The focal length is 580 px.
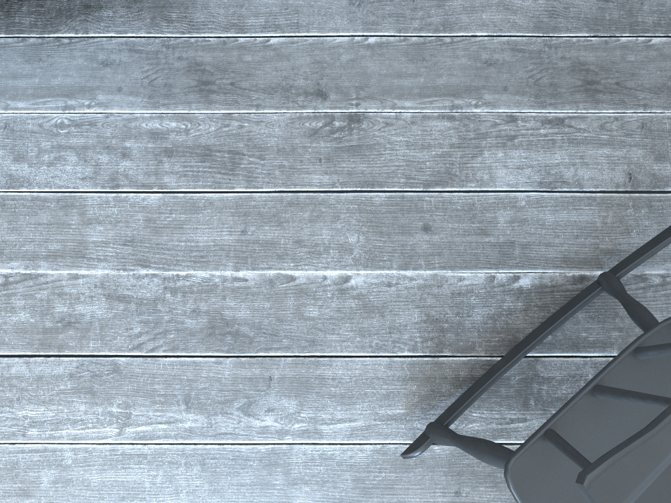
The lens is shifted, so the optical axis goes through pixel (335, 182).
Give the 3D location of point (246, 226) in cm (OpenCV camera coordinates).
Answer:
(-19, 9, 123)

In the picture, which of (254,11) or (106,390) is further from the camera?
(254,11)

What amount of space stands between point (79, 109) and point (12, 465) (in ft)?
2.45

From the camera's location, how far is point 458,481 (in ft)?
3.83

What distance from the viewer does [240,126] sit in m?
1.25

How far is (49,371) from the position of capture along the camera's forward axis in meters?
1.19

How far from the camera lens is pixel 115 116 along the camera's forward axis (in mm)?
1256

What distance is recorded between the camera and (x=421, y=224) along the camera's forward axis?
1228mm

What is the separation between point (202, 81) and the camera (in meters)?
1.26

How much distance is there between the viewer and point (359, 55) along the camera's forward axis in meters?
1.27

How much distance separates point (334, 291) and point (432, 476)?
0.42m

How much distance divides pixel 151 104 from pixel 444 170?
0.65 m

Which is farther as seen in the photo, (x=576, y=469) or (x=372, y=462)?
(x=372, y=462)

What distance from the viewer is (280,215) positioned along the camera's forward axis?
1.23 metres

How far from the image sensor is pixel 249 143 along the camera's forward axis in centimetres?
125

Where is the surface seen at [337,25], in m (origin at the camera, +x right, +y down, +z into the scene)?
(0.00, -0.35, 1.28)

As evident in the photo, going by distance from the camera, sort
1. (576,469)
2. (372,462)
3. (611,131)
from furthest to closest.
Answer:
1. (611,131)
2. (372,462)
3. (576,469)

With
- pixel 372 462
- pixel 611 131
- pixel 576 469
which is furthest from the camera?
pixel 611 131

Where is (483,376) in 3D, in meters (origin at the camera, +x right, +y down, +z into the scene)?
(0.30, 0.40, 1.18)

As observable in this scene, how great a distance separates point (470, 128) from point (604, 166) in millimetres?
297

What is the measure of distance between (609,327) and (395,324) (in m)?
0.45

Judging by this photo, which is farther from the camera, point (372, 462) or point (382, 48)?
point (382, 48)

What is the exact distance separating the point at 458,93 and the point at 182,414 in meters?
0.89
